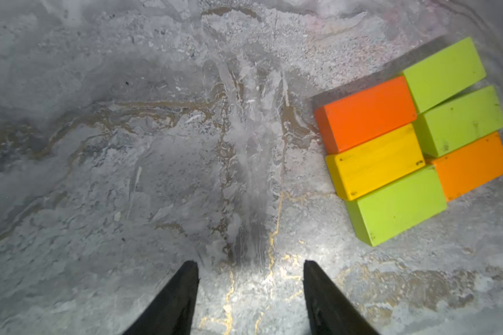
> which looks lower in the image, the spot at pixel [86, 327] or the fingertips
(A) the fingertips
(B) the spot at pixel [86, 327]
(B) the spot at pixel [86, 327]
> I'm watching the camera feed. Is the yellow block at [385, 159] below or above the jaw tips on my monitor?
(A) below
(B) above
(B) above
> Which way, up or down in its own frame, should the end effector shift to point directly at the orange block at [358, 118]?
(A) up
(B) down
(A) up
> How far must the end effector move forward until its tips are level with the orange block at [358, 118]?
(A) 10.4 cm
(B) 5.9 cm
(B) 5.9 cm
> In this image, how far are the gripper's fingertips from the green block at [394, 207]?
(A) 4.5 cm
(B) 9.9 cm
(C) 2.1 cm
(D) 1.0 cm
(B) 9.9 cm
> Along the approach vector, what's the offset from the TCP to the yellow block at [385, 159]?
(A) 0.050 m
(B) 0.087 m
(A) 0.050 m
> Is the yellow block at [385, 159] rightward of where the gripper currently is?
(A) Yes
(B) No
(A) Yes
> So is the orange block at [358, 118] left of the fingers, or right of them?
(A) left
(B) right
(B) right
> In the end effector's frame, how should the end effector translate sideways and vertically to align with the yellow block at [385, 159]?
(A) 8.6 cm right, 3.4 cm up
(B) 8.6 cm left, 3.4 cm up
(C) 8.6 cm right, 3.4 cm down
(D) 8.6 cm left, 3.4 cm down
(A) 8.6 cm right, 3.4 cm up
